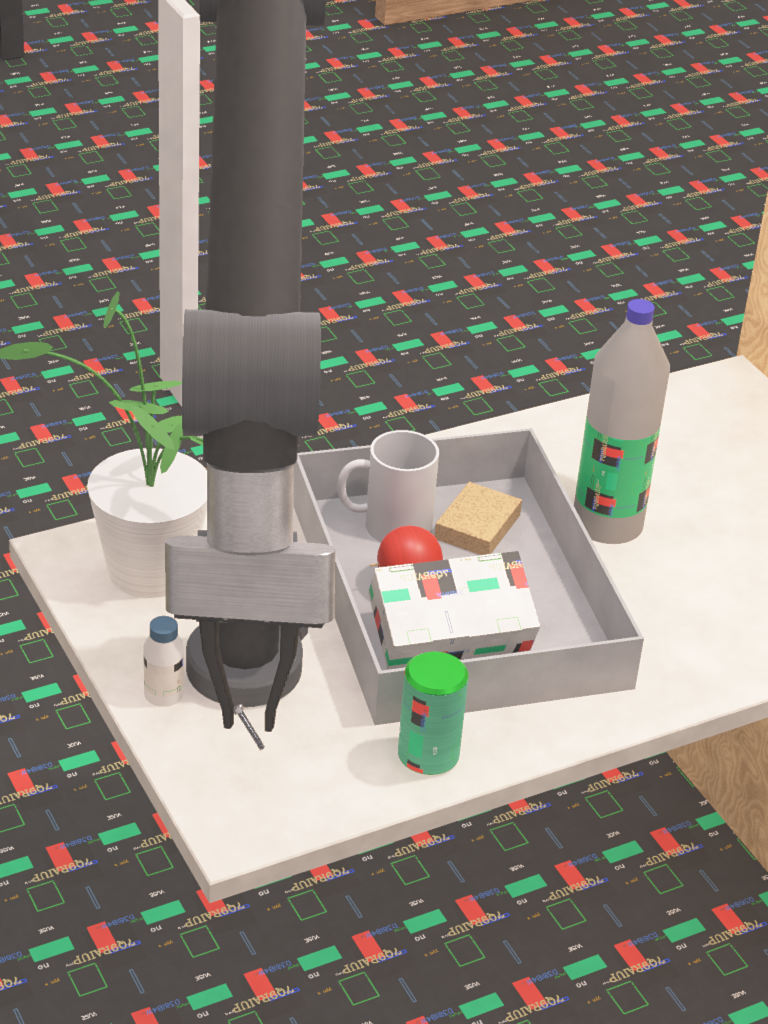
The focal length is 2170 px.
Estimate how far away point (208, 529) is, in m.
1.735
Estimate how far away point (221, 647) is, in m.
2.347
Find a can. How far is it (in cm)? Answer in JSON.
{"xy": [432, 712], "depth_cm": 223.2}
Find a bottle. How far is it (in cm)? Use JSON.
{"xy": [163, 663], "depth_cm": 231.3}
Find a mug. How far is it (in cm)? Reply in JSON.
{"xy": [396, 483], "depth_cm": 253.4}
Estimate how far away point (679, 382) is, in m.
2.908
